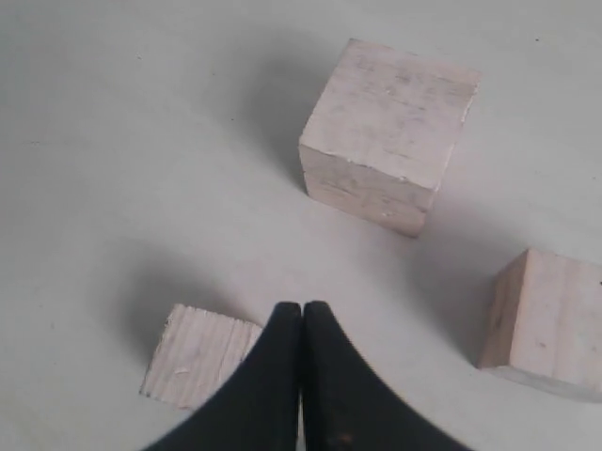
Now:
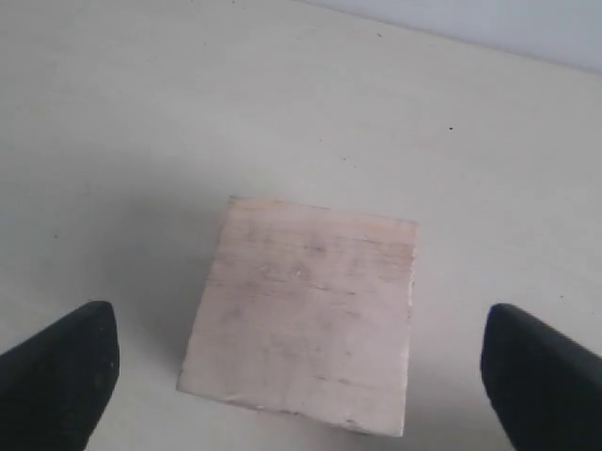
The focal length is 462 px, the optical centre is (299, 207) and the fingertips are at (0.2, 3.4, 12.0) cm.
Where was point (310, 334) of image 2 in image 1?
[388, 127]
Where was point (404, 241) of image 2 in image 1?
[469, 83]
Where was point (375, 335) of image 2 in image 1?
[432, 134]
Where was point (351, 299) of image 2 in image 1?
[420, 111]
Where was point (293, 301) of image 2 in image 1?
[381, 107]
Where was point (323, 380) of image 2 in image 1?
[391, 153]
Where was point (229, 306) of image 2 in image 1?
[337, 103]
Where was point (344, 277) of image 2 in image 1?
[419, 98]
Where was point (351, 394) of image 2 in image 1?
[408, 163]
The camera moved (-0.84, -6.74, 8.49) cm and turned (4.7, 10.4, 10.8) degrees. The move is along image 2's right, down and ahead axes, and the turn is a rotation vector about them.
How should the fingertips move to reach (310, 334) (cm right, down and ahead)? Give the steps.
In image 1: (388, 127)
Lens distortion: small
Corrected for the turn = (388, 127) rotated by (-4.7, -10.4, -10.8) degrees = (290, 159)
Shift in y = 159 − 334 = -175 px
Pixels from centre = 159 − 207 = -48 px
Depth = (focal length × move down − pixels from centre × move ahead) ÷ shift = (462 × (-6.74) − (-48) × 8.49) ÷ (-175) = (-3113.88 − (-407.52)) ÷ (-175) = -2706.36 ÷ (-175) = 15.5 cm
Right of the camera = (x − centre x) × depth ÷ focal length = (310 − 299) × 15.5 ÷ 462 = 0.4 cm
Down from the camera = (y − centre y) × depth ÷ focal length = (334 − 207) × 15.5 ÷ 462 = 4.3 cm
From the fingertips = (right, down, depth) − fingertips = (0.4, 4.3, 15.5) − (0.2, 3.4, 12.0) = (0.2, 0.9, 3.5) cm
Between the fingers? no
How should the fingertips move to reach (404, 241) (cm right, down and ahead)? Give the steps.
In image 1: (469, 83)
Lens distortion: small
Corrected for the turn = (469, 83) rotated by (-4.7, -10.4, -10.8) degrees = (356, 107)
Shift in y = 107 − 241 = -134 px
Pixels from centre = 107 − 207 = -100 px
Depth = (focal length × move down − pixels from centre × move ahead) ÷ shift = (462 × (-6.74) − (-100) × 8.49) ÷ (-134) = (-3113.88 − (-849)) ÷ (-134) = -2264.88 ÷ (-134) = 16.9 cm
Right of the camera = (x − centre x) × depth ÷ focal length = (404 − 299) × 16.9 ÷ 462 = 3.8 cm
Down from the camera = (y − centre y) × depth ÷ focal length = (241 − 207) × 16.9 ÷ 462 = 1.2 cm
From the fingertips = (right, down, depth) − fingertips = (3.8, 1.2, 16.9) − (0.2, 3.4, 12.0) = (3.6, -2.2, 4.9) cm
Between the fingers? no
